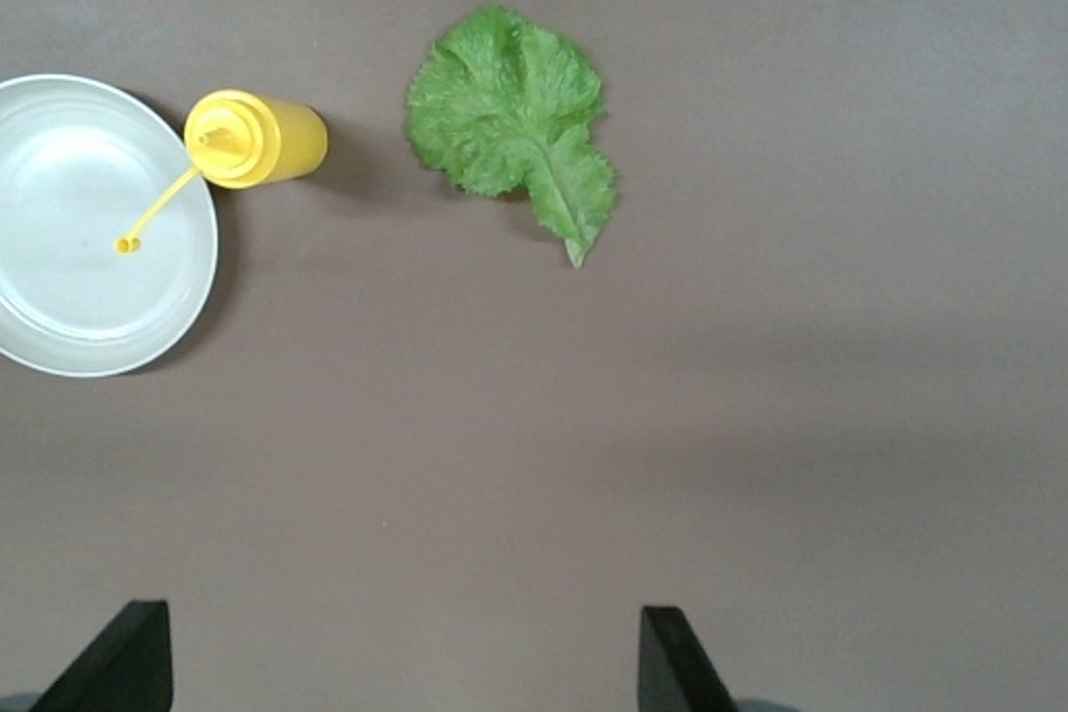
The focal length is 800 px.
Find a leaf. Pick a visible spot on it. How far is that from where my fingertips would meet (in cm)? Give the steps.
Where the fingertips would meet: at (412, 624), depth ≈ 16.4 cm
Leaf: at (503, 100), depth ≈ 51.0 cm
Forward = object depth − fingertip depth = 51.0 − 16.4 = 34.6 cm
Right of the fingertips ≈ 3.6 cm
Down from the fingertips ≈ -20.8 cm
Distance = √(forward² + right² + down²) = √(34.6² + 3.6² + (-20.8)²) = 40.5 cm
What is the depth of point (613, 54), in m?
0.513
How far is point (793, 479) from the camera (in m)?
0.572
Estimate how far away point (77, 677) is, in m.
0.121
